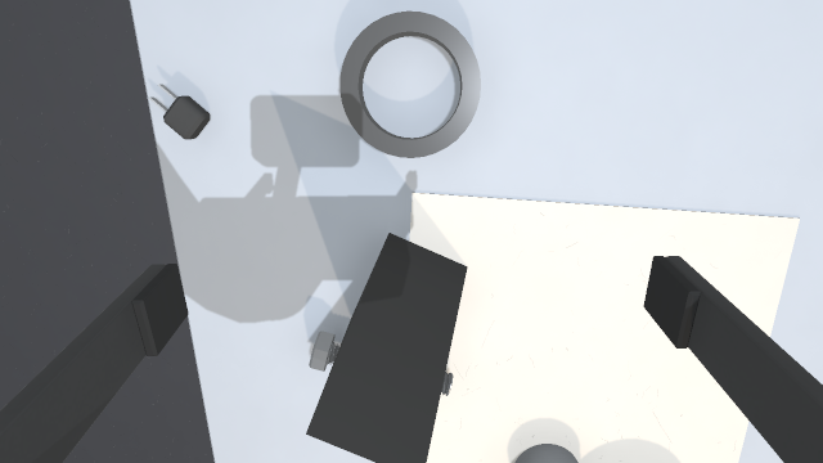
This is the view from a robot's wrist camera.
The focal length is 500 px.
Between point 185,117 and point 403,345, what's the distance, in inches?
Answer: 9.4
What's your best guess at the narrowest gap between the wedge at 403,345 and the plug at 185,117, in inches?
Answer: 6.6
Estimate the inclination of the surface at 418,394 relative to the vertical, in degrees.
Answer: 28
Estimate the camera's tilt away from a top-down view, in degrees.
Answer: 14
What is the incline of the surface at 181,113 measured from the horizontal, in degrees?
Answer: 1
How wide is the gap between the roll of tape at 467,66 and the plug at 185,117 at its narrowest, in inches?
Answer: 4.3
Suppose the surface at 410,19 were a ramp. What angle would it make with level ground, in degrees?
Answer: 0
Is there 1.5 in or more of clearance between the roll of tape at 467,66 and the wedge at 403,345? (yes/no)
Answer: yes
